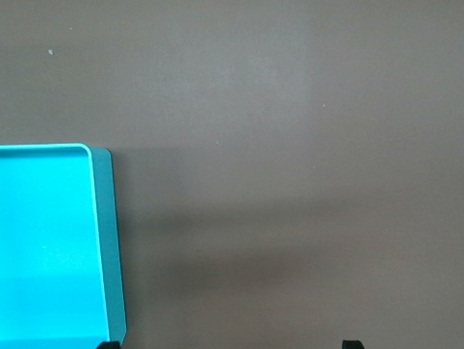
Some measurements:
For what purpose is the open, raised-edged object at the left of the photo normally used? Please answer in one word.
Storage

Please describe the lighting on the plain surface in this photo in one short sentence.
The lighting is soft and somewhat dim, with blurred shadows across the surface.

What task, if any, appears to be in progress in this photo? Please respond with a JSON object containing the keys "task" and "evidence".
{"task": "unclear", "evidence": "Only part of an empty blue container on a plain surface is visible, and nothing is being held in view."}

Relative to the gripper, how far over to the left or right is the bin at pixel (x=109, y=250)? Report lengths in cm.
Left by 19.3cm.

